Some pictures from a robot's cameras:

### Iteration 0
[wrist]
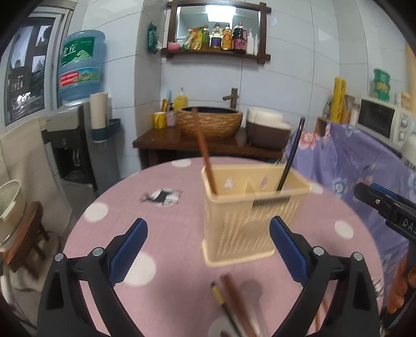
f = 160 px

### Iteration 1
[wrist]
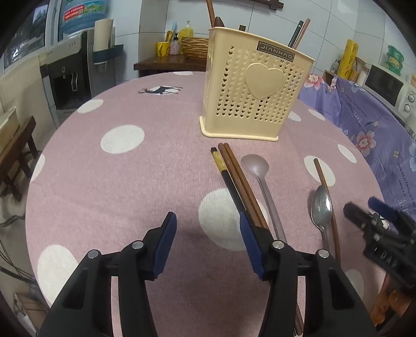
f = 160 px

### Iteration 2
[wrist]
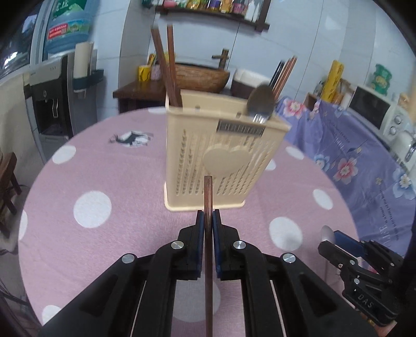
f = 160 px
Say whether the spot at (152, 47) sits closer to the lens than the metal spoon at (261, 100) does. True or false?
false
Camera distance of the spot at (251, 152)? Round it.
roughly 18cm
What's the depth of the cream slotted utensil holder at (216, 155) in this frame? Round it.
roughly 17cm
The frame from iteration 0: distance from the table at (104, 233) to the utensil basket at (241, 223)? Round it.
roughly 28cm
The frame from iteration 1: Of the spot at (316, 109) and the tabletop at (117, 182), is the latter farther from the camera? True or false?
false
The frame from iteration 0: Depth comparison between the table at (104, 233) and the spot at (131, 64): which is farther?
the spot at (131, 64)
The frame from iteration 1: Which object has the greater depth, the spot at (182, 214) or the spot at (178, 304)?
the spot at (182, 214)
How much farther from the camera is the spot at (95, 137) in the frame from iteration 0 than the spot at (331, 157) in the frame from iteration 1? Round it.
34cm
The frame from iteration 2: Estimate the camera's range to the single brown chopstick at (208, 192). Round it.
roughly 13cm
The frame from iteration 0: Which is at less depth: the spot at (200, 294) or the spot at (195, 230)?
the spot at (200, 294)
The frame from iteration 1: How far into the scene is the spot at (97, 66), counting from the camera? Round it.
roughly 49cm
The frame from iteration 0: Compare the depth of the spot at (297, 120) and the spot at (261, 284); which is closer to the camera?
the spot at (261, 284)
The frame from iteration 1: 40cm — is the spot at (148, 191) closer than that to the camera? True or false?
true
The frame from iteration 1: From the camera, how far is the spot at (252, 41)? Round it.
roughly 13cm
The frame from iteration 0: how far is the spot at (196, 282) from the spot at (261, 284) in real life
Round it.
roughly 11cm
